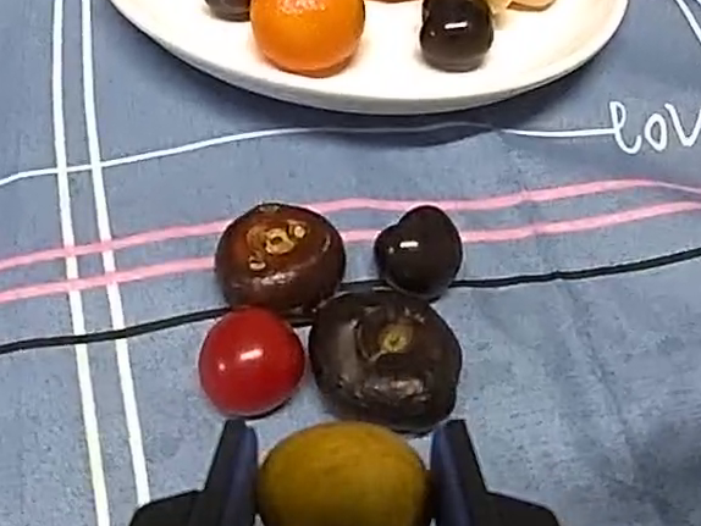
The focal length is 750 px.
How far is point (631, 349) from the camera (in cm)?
24.7
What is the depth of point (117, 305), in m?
0.243
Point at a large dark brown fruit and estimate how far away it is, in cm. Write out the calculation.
Position in the image: (282, 259)
Edge pixels: (217, 245), (343, 272)
Apparent span = sqrt((343 - 217)**2 + (272 - 245)**2) = 129 px
True span ~ 4.1 cm
Distance = focal length * true span / apparent span = 750 * 4.1 / 129 = 23.8 cm
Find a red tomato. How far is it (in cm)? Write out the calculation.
Position in the image: (249, 358)
Edge pixels: (210, 402), (287, 325)
Apparent span = sqrt((287 - 210)**2 + (402 - 325)**2) = 109 px
True span ~ 3.2 cm
Distance = focal length * true span / apparent span = 750 * 3.2 / 109 = 22.0 cm
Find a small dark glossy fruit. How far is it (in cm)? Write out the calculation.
Position in the image: (418, 253)
Edge pixels: (385, 281), (456, 228)
Apparent span = sqrt((456 - 385)**2 + (281 - 228)**2) = 89 px
True span ~ 3.0 cm
Distance = focal length * true span / apparent span = 750 * 3.0 / 89 = 25.3 cm
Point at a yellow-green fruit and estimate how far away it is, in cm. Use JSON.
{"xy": [343, 496], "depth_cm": 10.8}
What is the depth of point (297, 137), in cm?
29.1
